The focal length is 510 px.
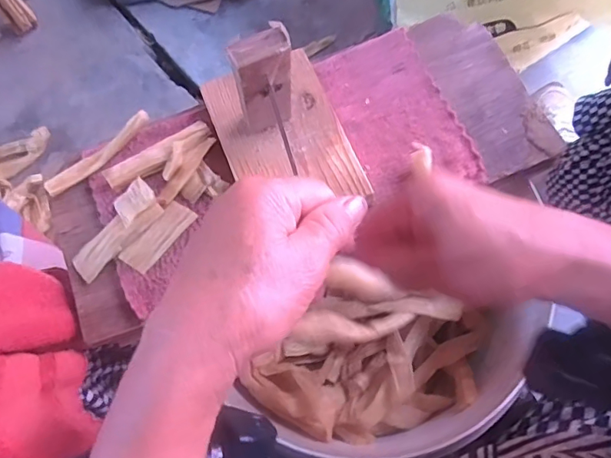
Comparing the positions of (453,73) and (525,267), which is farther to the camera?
(453,73)

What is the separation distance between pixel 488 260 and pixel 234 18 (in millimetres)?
754

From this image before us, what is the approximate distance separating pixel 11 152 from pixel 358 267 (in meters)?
0.71

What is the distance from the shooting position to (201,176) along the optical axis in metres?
0.39

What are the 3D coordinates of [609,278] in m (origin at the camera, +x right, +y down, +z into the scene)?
(0.136, 0.022, 0.227)

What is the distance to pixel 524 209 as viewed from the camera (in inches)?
9.79

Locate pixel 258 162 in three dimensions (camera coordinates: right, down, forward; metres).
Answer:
(-0.035, -0.050, 0.380)

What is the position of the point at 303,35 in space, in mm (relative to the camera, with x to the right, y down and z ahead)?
(-4, -318, 831)

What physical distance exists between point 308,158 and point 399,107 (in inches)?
3.61

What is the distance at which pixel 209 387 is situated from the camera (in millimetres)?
207

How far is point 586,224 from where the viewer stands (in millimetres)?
243

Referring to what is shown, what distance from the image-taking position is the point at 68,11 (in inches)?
34.29

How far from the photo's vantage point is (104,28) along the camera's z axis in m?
0.85

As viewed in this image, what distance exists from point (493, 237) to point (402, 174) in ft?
0.53

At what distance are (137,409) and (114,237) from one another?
206 millimetres

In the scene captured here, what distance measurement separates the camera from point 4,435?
0.816 ft

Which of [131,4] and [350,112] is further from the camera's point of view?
[131,4]

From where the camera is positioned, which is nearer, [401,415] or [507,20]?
[401,415]

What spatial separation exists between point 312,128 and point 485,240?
18.9 cm

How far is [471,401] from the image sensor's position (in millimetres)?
419

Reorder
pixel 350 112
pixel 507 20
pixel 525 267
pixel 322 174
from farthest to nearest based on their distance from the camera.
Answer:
pixel 507 20 > pixel 350 112 > pixel 322 174 > pixel 525 267

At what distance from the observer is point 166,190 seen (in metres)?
0.39

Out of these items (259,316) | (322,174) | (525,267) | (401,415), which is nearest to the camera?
(259,316)
